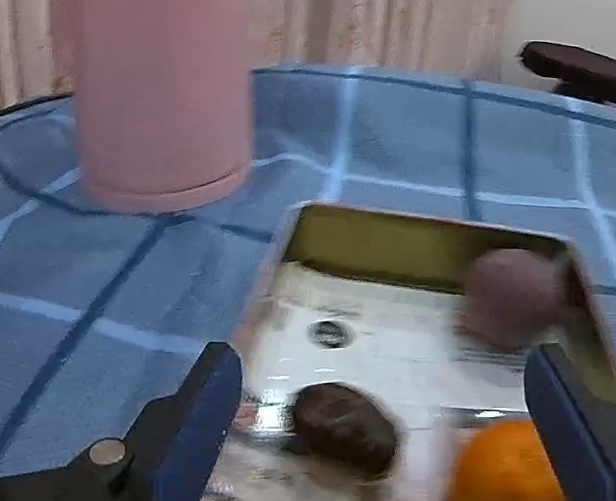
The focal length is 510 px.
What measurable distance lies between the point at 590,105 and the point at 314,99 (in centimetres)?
26.2

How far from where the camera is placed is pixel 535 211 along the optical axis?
0.356 m

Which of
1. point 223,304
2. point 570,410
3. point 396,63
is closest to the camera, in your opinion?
point 570,410

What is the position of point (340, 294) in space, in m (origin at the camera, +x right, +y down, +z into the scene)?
(0.017, 0.023, 0.270)

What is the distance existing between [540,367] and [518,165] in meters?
0.328

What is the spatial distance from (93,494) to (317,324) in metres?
0.186

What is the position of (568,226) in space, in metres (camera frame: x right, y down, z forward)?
(0.192, -0.016, 0.339)

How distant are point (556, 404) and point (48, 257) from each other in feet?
0.931

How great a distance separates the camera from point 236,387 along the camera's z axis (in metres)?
0.117

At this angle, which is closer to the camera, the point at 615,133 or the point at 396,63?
the point at 615,133

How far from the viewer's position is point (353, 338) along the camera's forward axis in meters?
0.244

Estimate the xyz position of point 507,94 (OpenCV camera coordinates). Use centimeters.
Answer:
(17.7, -14.1, 41.5)

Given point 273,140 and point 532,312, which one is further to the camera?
point 273,140

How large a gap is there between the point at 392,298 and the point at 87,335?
16.1cm

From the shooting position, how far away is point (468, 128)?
40.2 cm

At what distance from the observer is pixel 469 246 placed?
25.6 cm

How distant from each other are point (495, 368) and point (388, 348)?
0.053 metres

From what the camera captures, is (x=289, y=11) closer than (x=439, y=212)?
No

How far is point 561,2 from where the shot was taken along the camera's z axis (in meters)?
2.129

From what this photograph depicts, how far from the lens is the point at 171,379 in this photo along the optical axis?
0.709 feet

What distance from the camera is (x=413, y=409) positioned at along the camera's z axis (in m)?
0.209

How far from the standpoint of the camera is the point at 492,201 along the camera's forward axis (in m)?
0.370

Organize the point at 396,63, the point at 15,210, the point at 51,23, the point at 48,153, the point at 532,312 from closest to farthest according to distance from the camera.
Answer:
the point at 532,312 → the point at 15,210 → the point at 48,153 → the point at 51,23 → the point at 396,63
